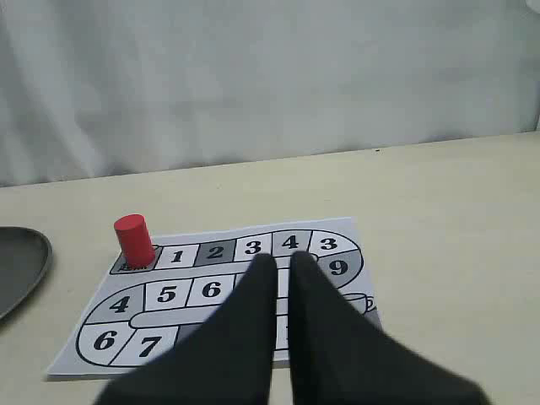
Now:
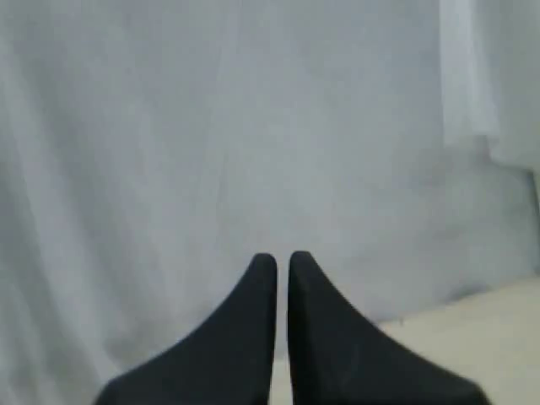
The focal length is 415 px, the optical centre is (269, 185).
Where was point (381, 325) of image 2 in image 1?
[357, 152]
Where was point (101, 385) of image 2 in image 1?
[73, 159]
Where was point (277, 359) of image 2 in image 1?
[249, 166]
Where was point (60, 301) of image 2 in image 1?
[28, 66]
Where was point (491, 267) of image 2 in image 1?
[481, 116]
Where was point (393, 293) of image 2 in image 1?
[377, 124]
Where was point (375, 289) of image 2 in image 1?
[360, 118]
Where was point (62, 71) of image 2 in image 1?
out of view
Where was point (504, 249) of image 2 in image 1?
[501, 100]
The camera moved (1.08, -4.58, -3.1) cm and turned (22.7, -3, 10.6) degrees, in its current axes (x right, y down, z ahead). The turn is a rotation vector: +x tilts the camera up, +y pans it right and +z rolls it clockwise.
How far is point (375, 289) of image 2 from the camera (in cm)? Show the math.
In image 1: (360, 118)
Lens distortion: small
With the camera's turn undone = (360, 118) rotated by (-22.7, 3, -10.6) degrees = (385, 266)
Parallax in y = 266 - 289 = -23 px
Pixels from centre = 266 - 185 = 81 px
Depth = (focal length * move down - pixels from centre * move ahead) / parallax = (415 * (-4.58) - 81 * (-3.1)) / (-23) = (-1900.7 - (-251.1)) / (-23) = -1649.6 / (-23) = 71.7 cm
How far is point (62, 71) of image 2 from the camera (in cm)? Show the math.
In image 1: out of view, so can't triangulate
Depth by eye ~ 64.8 cm
